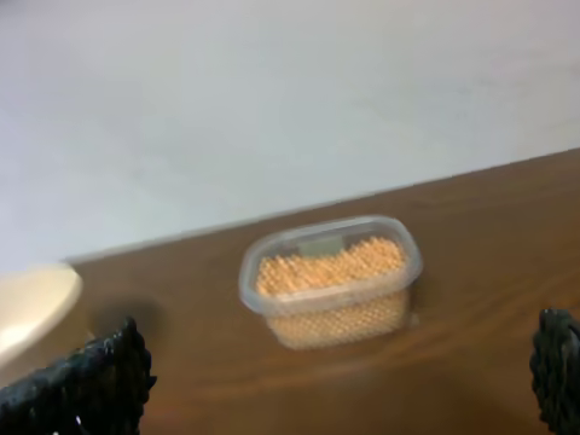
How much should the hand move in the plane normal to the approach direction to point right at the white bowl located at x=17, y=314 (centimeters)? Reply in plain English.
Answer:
Go 30.6 cm left and 17.2 cm down.
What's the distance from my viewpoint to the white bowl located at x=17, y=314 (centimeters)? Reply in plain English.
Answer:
Maybe 37.5 cm.
